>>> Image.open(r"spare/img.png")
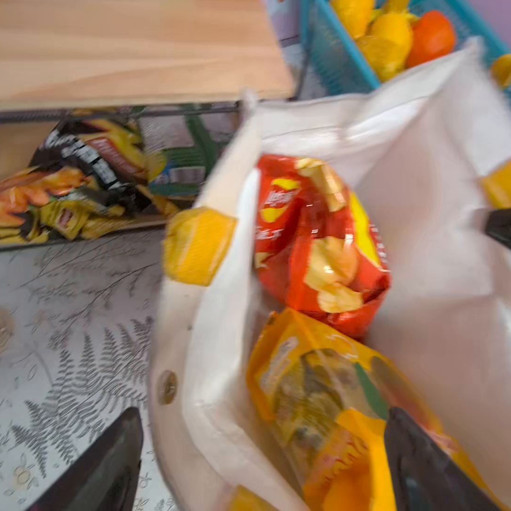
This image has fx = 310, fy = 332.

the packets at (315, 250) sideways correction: Right 3.9 centimeters
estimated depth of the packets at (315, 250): 23.1 centimeters
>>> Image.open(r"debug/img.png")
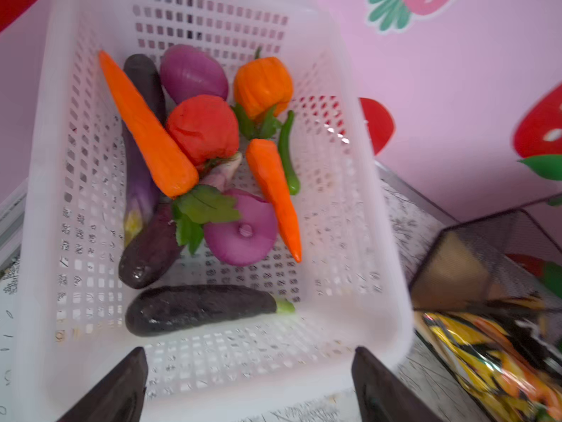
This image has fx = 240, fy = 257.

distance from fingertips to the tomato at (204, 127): 19.0 centimeters
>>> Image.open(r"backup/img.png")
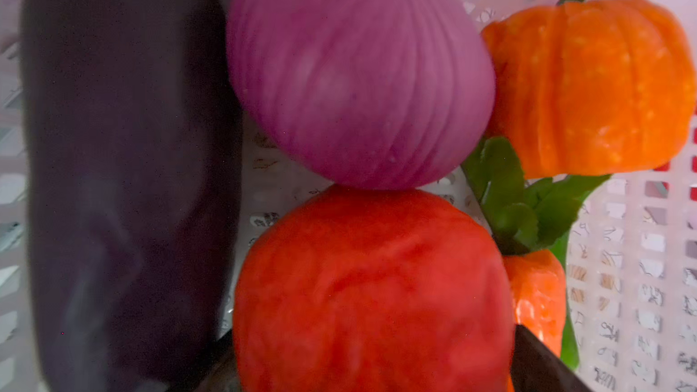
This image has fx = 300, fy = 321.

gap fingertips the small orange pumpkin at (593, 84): 9.8 centimeters
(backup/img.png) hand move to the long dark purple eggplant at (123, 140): Left 5.4 centimeters, up 6.4 centimeters, back 0.1 centimeters
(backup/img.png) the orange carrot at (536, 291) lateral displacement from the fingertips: Right 5.9 centimeters
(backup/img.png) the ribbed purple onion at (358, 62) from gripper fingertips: 7.8 centimeters
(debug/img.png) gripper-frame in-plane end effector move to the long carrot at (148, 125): Left 8.8 centimeters, up 6.6 centimeters
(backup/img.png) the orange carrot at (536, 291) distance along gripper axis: 2.0 centimeters
